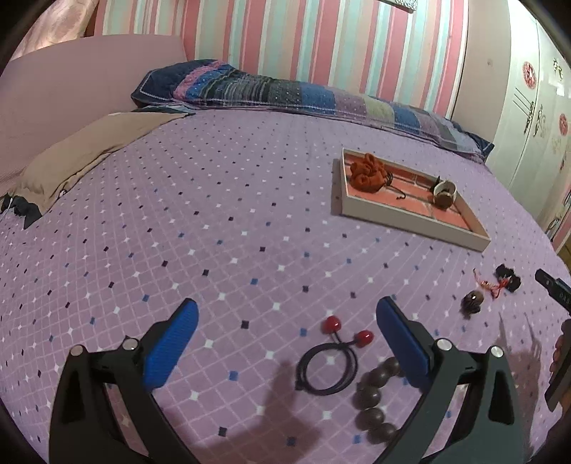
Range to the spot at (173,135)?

Roughly 575 mm

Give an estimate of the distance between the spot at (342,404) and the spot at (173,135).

Roughly 743 mm

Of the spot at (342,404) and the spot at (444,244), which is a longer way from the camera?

The spot at (444,244)

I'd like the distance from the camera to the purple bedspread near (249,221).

Roughly 301 mm

